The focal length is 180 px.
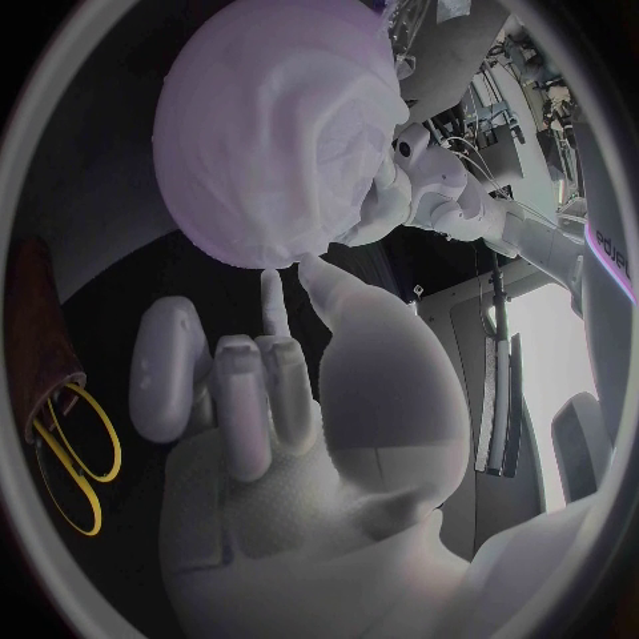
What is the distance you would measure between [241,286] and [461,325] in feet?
8.29

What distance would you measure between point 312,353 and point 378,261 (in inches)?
65.33

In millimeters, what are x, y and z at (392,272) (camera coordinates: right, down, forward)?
(1188, -594, 2642)

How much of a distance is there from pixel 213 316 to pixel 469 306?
286.7 centimetres

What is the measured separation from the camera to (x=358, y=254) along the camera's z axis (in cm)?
163.3

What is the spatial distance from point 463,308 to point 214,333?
2.85 m

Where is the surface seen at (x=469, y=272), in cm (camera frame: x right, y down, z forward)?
(240.1, -59.7, 220.3)

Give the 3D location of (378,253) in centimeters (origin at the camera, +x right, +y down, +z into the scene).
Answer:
(81.8, -69.0, 221.5)

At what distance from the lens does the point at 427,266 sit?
2525 mm

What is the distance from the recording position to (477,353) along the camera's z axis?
1.53m

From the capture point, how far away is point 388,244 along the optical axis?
2.52 metres

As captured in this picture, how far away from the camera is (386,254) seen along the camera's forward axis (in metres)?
2.58

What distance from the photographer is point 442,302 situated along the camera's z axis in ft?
8.00

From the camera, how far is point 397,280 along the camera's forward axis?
2821mm

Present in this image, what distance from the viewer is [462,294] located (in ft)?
7.23

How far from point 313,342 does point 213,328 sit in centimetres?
48.2

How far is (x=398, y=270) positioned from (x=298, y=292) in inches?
95.99

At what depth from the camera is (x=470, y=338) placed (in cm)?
170.5
